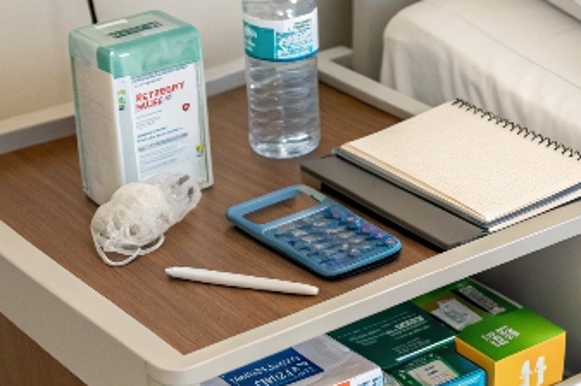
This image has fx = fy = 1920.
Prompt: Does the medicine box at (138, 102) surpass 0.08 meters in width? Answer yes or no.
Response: Yes.

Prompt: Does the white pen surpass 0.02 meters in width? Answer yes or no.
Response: No.

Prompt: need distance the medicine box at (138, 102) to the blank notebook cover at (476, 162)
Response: Roughly 0.29 meters.

